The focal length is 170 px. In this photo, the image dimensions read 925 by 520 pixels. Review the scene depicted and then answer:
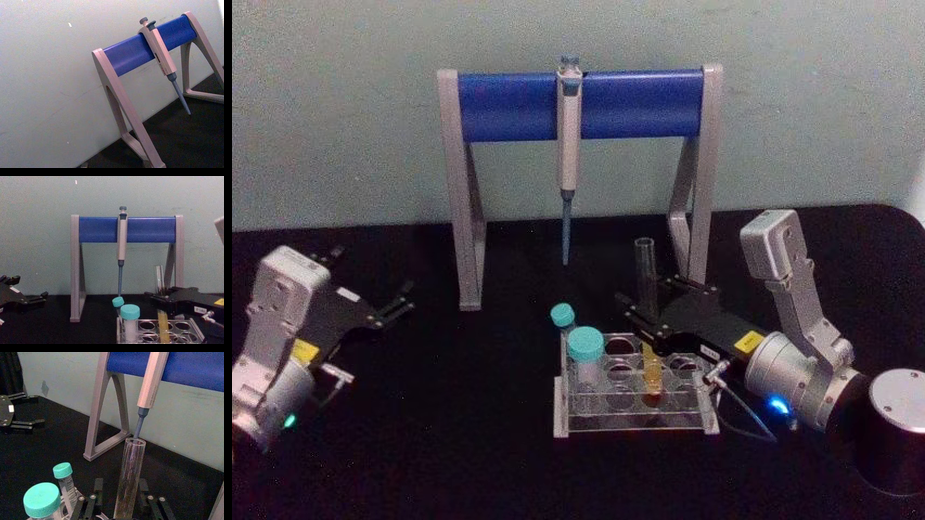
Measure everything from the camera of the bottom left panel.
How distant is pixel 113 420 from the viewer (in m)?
0.557

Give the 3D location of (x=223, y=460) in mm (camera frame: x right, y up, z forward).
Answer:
(250, -55, 374)

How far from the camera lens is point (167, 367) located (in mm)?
254

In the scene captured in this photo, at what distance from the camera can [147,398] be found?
0.257 metres

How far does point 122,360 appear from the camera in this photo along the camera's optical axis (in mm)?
306

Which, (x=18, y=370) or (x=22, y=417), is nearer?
(x=22, y=417)

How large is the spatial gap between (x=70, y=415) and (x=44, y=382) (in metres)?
0.254

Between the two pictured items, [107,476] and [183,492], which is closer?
[183,492]

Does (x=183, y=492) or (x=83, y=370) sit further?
(x=83, y=370)

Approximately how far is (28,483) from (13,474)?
5.1 cm

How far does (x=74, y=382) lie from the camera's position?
0.617 m

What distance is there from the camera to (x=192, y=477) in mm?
361

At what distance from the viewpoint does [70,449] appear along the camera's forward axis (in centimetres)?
44.6

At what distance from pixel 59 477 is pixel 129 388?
1.128 ft

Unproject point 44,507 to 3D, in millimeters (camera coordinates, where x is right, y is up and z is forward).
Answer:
(-63, -66, 156)

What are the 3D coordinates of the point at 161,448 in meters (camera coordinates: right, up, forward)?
(0.134, -0.034, 0.452)

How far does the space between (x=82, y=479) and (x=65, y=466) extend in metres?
0.161

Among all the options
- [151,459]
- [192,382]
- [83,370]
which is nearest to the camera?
[192,382]

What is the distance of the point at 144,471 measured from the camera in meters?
0.377

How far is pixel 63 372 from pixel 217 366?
0.556 metres

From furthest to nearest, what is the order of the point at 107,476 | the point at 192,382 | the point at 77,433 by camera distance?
1. the point at 77,433
2. the point at 107,476
3. the point at 192,382

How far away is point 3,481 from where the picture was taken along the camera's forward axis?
344 mm

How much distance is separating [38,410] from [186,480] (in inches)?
22.90
